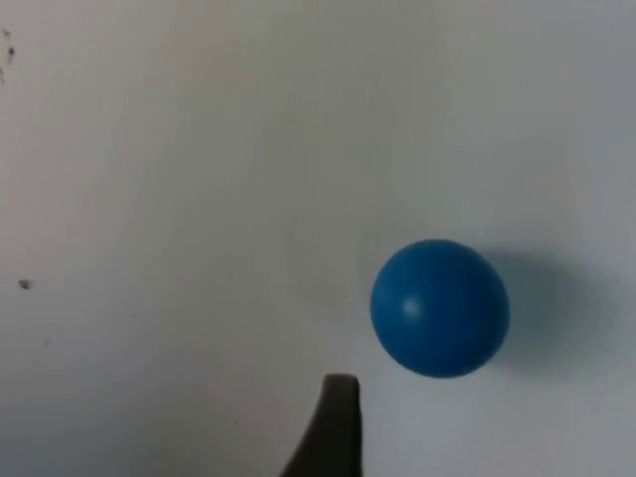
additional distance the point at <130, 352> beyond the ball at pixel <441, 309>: 1.8 inches.
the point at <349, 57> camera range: 8.4 inches.
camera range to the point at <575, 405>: 8.7 inches.
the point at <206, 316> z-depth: 8.6 inches.
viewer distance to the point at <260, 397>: 8.7 inches.
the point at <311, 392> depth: 8.7 inches.
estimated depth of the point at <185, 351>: 8.7 inches.
